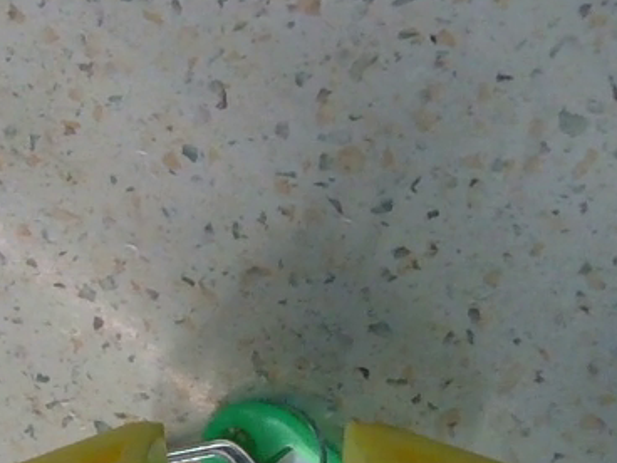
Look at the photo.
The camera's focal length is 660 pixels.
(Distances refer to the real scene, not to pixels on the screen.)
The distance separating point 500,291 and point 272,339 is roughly 3.8 centimetres.
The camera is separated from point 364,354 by 11.2 centimetres.
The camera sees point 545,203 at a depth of 10.3 centimetres.
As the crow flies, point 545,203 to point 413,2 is 3.6 centimetres.
